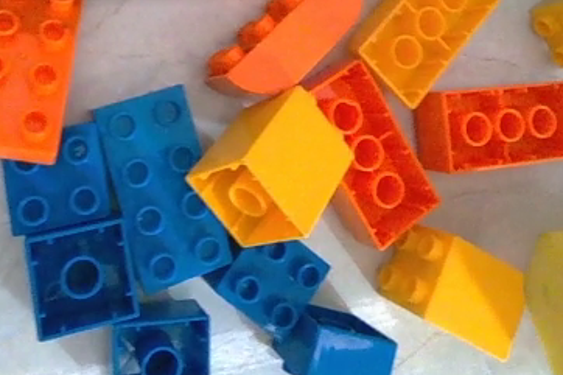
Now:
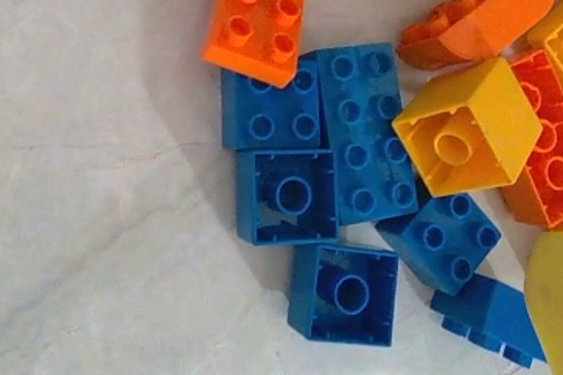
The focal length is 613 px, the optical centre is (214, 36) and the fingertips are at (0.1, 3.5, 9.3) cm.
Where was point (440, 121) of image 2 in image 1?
[229, 175]
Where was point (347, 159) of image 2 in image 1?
[139, 226]
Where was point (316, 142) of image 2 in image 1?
[102, 213]
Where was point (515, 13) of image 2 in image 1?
[316, 30]
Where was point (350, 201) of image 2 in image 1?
[149, 270]
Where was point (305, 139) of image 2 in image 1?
[87, 214]
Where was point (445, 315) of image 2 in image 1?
[284, 360]
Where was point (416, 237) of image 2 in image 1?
[232, 291]
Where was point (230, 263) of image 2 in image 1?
[40, 347]
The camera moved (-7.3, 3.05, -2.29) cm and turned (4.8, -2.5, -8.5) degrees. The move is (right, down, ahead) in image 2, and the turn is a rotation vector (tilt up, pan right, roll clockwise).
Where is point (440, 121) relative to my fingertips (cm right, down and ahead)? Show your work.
In image 1: (229, 175)
Lens distortion: small
With the camera's turn undone = (229, 175) rotated by (-4.8, 2.5, 8.5) degrees = (231, 233)
Disparity in x = 231 - 440 = -209 px
Pixels from centre = 231 - 214 = 17 px
Depth = (focal length * move right - pixels from centre * move ahead) / disparity = (613 * (-7.3) - 17 * (-2.29)) / (-209) = (-4474.9 - (-38.93)) / (-209) = -4435.97 / (-209) = 21.2 cm
Right of the camera = (x - centre x) * depth / focal length = (440 - 214) * 21.2 / 613 = 7.8 cm
Down from the camera = (y - centre y) * depth / focal length = (121 - 36) * 21.2 / 613 = 2.9 cm
Offset = (right, down, depth) - fingertips = (7.8, 2.9, 21.2) - (0.1, 3.5, 9.3) = (7.7, -0.6, 11.9) cm
Between the fingers? no
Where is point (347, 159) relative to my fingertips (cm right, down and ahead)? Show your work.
In image 1: (139, 226)
Lens distortion: small
With the camera's turn undone = (139, 226) rotated by (-4.8, 2.5, 8.5) degrees = (132, 271)
Disparity in x = 132 - 347 = -215 px
Pixels from centre = 132 - 214 = -82 px
Depth = (focal length * move right - pixels from centre * move ahead) / disparity = (613 * (-7.3) - (-82) * (-2.29)) / (-215) = (-4474.9 - 187.78) / (-215) = -4662.68 / (-215) = 21.7 cm
Right of the camera = (x - centre x) * depth / focal length = (347 - 214) * 21.7 / 613 = 4.7 cm
Down from the camera = (y - centre y) * depth / focal length = (159 - 36) * 21.7 / 613 = 4.4 cm
Offset = (right, down, depth) - fingertips = (4.7, 4.4, 21.7) - (0.1, 3.5, 9.3) = (4.6, 0.9, 12.4) cm
Between the fingers? no
